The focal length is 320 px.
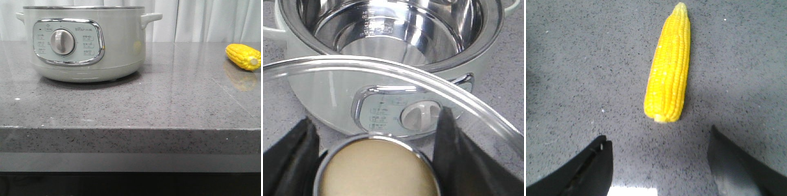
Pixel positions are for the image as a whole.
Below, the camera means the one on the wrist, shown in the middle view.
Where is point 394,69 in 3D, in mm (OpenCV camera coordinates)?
(0, -17, 194)

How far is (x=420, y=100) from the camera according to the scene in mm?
284

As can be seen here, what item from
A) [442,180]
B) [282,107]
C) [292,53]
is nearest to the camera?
[442,180]

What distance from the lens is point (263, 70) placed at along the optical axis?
172mm

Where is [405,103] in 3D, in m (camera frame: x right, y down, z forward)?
(0.011, 0.005, 0.287)

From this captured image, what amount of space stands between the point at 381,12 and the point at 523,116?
23.3 cm

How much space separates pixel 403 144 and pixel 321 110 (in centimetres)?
23.5

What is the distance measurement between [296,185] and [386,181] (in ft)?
0.086

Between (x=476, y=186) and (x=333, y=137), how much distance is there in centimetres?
29.3

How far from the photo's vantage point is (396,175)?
0.100 metres

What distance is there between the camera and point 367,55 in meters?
0.438

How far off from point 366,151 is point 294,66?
0.097 metres

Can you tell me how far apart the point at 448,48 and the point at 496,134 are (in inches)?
9.83

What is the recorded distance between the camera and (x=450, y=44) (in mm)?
406

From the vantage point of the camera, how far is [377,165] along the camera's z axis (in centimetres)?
10.1

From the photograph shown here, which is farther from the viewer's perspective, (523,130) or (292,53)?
(523,130)

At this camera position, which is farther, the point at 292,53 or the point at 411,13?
the point at 411,13

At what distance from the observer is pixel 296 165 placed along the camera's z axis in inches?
3.65

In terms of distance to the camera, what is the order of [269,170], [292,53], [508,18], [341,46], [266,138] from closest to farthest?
[269,170] → [292,53] → [266,138] → [341,46] → [508,18]

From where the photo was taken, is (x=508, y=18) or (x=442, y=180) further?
(x=508, y=18)

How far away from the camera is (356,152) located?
0.338 ft

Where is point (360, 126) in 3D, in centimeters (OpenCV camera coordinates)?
(-3.3, 2.8, 31.4)

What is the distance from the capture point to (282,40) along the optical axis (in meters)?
0.306
